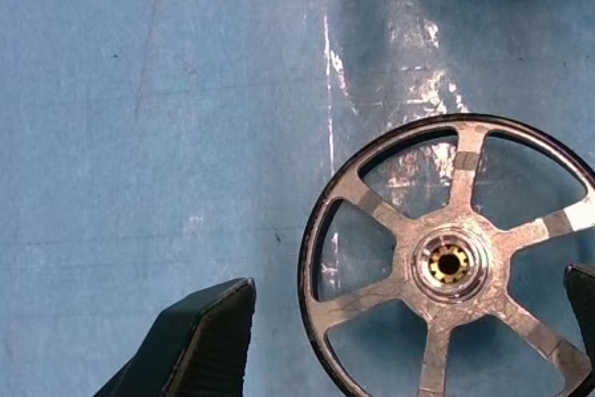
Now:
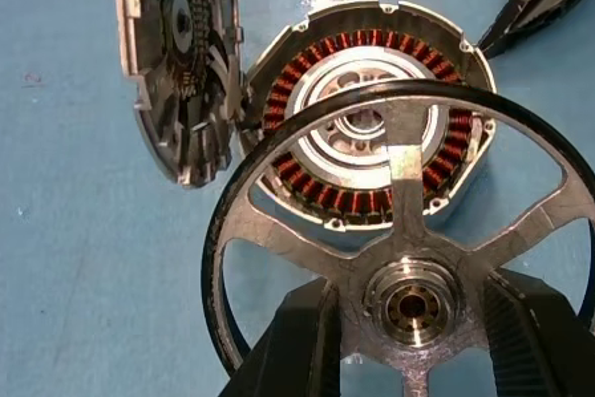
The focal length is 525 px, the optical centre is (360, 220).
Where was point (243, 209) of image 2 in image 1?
moved
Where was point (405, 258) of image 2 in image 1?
moved
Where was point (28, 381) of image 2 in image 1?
[109, 135]
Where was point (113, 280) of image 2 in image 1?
[196, 19]
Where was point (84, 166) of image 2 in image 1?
out of view
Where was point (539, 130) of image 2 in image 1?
on the gripper
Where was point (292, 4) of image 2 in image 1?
out of view
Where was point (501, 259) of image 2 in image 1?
on the gripper
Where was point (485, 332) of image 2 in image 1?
on the gripper
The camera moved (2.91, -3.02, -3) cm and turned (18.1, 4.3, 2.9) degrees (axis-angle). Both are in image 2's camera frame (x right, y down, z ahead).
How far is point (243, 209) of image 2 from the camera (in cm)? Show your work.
Match in image 1: it moved, so can't triangulate
Depth by eye ~ 9.5 cm
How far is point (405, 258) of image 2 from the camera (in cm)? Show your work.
Match in image 1: it moved, so can't triangulate
Depth by eye ~ 9.4 cm
